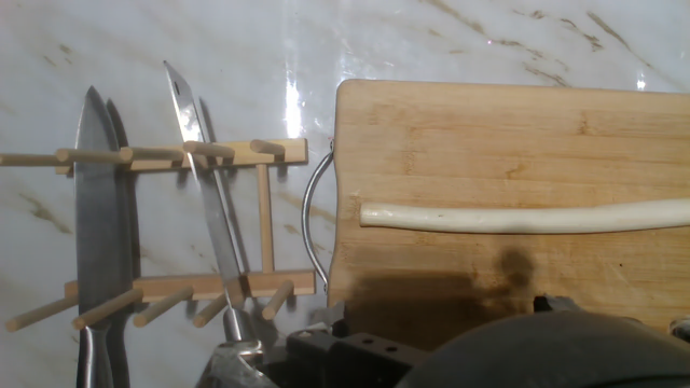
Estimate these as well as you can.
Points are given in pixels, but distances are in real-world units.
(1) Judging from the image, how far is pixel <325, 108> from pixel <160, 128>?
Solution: around 145 millimetres
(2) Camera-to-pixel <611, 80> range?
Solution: around 424 millimetres
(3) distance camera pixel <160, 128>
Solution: around 429 millimetres
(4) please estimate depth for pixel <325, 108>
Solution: around 427 millimetres
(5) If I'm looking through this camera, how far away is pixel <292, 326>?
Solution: around 432 millimetres
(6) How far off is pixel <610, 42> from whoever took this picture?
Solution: around 423 millimetres
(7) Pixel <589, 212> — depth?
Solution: around 395 millimetres
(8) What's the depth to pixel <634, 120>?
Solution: around 406 millimetres
